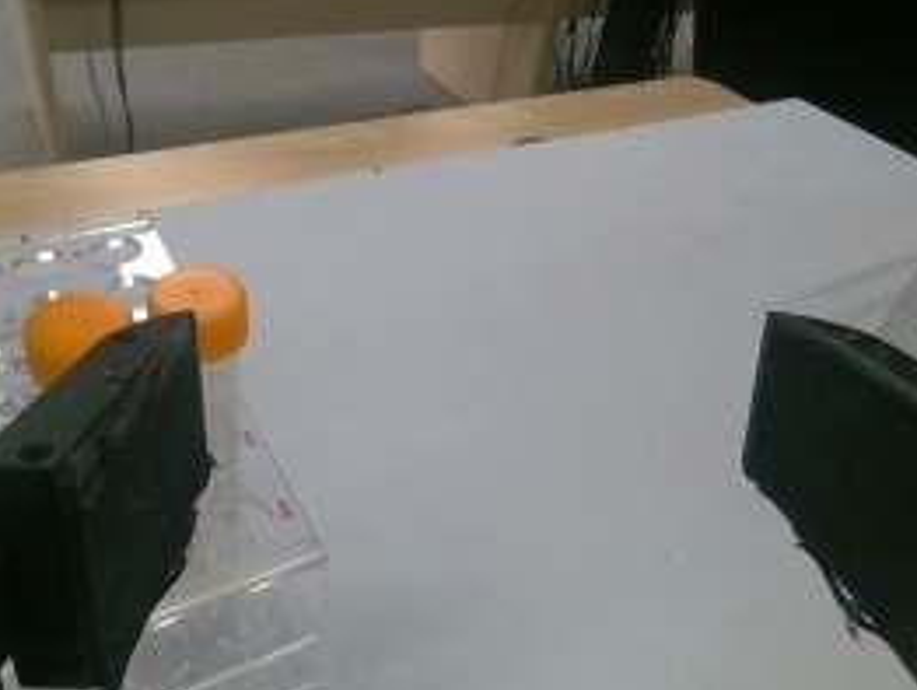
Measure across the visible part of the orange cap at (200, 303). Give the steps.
Real size: about 2.1 cm
Edges: (168, 275), (242, 339)
Apparent size = sqrt((242 - 168)^2 + (339 - 275)^2) = 98 px
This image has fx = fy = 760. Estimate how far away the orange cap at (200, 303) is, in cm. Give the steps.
Depth = focal length * real size / apparent size = 760 * 2.1 / 98 = 16.3 cm
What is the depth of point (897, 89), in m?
1.093
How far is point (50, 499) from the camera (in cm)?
6.4
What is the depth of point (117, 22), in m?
1.385
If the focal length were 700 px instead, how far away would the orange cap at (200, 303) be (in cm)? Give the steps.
Depth = focal length * real size / apparent size = 700 * 2.1 / 98 = 15.0 cm
